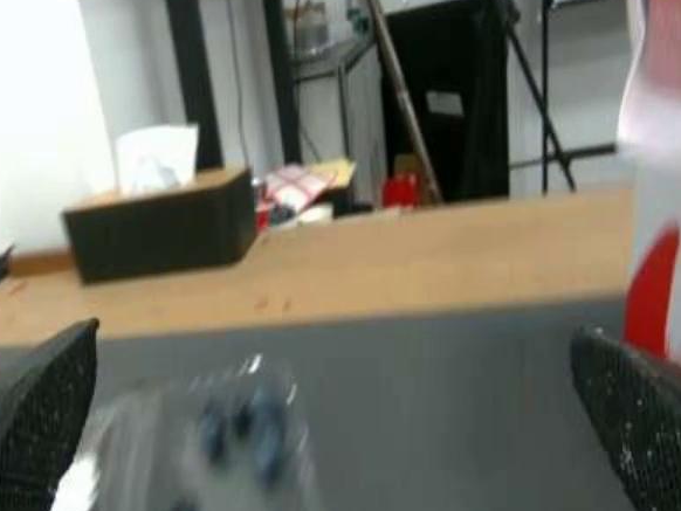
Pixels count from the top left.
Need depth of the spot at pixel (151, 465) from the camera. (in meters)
0.380 meters
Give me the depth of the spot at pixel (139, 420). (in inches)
16.9 inches
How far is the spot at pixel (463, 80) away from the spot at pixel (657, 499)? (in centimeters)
254.0 centimeters
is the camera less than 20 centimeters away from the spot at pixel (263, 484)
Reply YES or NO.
NO
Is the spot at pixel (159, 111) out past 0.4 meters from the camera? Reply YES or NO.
YES
